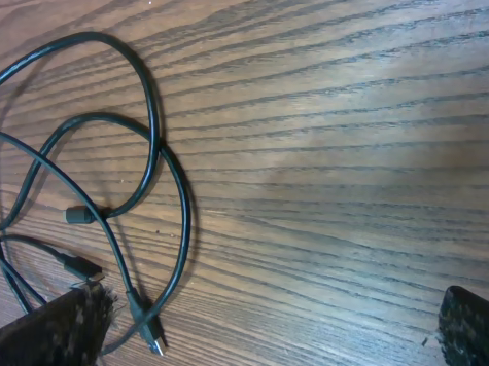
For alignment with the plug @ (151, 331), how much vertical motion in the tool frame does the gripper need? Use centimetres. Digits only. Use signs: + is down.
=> 11.1
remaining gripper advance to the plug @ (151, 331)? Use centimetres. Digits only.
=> 8.5
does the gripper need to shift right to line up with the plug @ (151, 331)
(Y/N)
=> N
